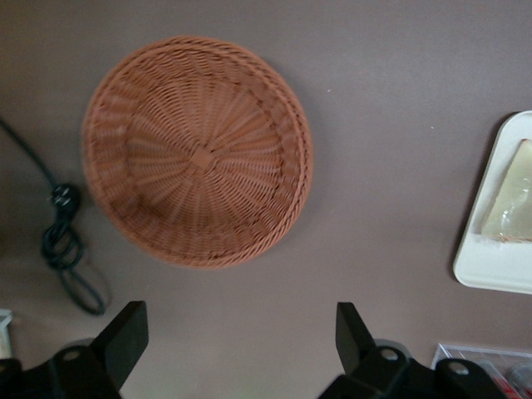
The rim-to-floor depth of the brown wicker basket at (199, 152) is 1.7in.
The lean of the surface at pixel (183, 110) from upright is 87°.
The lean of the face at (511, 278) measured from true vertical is 89°.
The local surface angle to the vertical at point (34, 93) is 90°.
